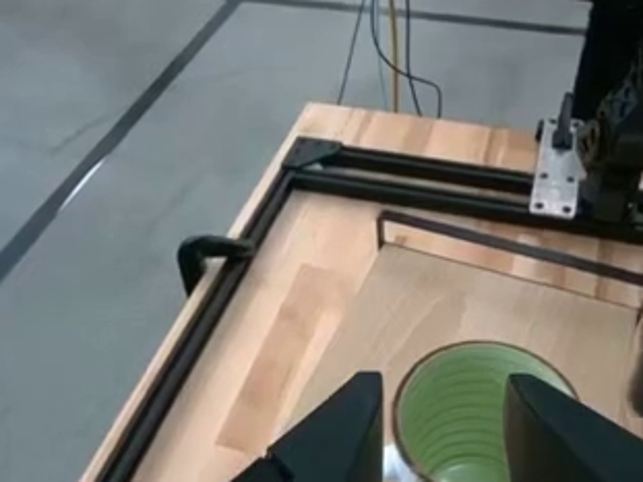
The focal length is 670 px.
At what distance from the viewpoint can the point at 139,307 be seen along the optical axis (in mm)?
1877

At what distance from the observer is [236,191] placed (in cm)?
220.3

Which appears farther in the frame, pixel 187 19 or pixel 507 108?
pixel 187 19

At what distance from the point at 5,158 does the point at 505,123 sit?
5.716 feet

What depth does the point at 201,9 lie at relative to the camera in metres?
3.17

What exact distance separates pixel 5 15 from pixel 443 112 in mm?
2173

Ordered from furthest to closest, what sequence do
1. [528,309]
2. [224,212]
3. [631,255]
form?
1. [224,212]
2. [631,255]
3. [528,309]

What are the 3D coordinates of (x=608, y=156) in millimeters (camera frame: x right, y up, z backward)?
(281, 83, -635)

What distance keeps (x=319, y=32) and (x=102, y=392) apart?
6.082 ft

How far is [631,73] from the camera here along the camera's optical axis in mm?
602

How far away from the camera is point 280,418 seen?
0.59 metres

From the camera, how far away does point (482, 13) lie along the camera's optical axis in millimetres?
2879

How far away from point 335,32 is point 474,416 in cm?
275.2

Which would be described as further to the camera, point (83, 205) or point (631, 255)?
point (83, 205)

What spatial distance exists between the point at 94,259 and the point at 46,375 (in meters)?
0.41

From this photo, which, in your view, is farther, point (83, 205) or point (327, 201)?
point (83, 205)

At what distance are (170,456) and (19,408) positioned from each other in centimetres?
126.6

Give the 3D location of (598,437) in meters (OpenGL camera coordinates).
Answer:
(0.033, -0.024, -0.076)

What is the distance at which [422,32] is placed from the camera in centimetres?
279.7

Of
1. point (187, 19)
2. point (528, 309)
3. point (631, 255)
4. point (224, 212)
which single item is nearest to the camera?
point (528, 309)

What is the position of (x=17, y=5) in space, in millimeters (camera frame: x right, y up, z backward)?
(-1415, 1101, -3347)

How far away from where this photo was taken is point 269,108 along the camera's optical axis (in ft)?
8.31

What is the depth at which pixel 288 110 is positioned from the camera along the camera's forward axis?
2.51m
